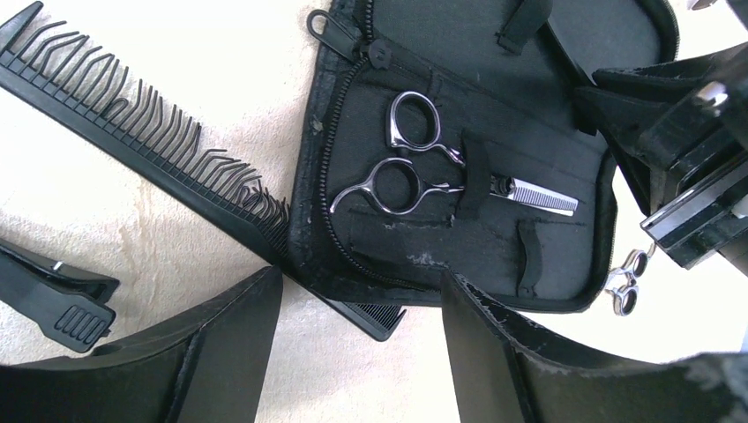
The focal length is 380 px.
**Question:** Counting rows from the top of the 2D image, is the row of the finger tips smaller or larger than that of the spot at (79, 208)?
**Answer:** larger

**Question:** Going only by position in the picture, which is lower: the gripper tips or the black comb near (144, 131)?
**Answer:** the gripper tips

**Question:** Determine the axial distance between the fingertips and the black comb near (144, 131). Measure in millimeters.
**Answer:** 19 millimeters

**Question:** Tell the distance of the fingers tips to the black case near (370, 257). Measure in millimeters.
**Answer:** 18 millimeters

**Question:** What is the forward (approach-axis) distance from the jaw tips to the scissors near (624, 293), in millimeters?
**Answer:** 76 millimeters

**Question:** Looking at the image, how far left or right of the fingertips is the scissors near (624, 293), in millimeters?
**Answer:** right 209 millimeters

